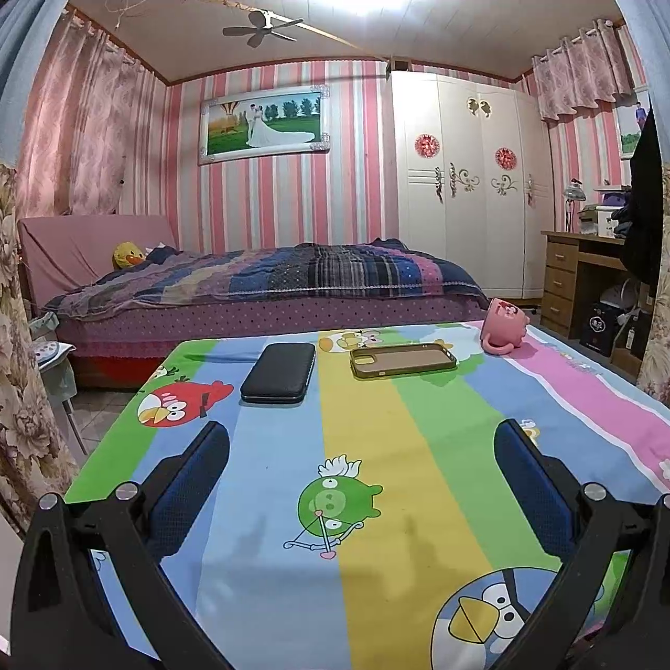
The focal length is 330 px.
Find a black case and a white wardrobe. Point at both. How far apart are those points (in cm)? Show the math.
Black case: at (279, 377), depth ≈ 41.0 cm
White wardrobe: at (474, 162), depth ≈ 240.9 cm
Gap in the image plane ≈ 189.7 cm
Depth gap = 240.9 - 41.0 = 199.9 cm
Total distance = sqrt(gap in the image plane^2 + depth gap^2) = sqrt(189.7^2 + 199.9^2) = 275.6 cm
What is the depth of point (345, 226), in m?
3.08
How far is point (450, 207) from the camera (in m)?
2.51
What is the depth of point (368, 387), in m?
0.41
